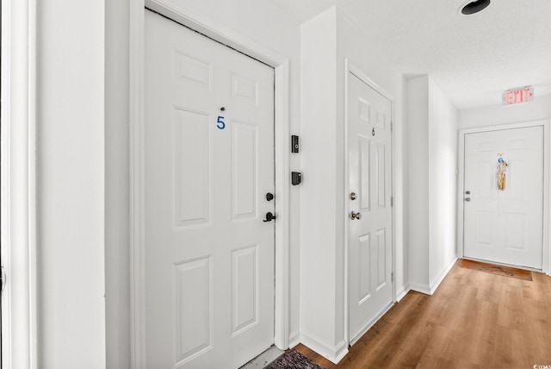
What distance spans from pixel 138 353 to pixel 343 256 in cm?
129

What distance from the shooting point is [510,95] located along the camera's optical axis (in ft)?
10.1

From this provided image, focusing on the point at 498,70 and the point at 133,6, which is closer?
the point at 133,6

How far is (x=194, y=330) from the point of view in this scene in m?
1.34

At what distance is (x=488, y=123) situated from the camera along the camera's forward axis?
3.76m

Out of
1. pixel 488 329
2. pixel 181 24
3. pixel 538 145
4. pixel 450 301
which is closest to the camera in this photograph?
pixel 181 24

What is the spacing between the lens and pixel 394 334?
78.2 inches

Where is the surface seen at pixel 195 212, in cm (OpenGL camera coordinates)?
(-42, -15, -135)

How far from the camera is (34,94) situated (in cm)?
65

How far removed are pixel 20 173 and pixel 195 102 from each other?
2.74 feet

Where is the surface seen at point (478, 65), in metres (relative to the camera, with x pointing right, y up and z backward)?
(1.99, 1.17, -2.49)

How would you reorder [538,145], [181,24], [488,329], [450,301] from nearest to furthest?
[181,24]
[488,329]
[450,301]
[538,145]

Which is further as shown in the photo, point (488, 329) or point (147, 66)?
point (488, 329)

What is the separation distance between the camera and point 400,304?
2500mm

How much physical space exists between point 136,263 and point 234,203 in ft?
1.98

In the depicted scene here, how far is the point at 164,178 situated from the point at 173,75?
509mm

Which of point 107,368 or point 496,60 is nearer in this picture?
point 107,368

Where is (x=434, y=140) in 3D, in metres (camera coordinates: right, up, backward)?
(1.82, 0.51, -2.90)

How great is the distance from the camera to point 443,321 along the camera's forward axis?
2.18 metres

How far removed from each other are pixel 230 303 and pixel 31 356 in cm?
97

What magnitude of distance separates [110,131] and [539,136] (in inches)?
190

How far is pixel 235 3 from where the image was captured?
1.44 metres

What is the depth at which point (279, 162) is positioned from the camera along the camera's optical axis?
173 cm
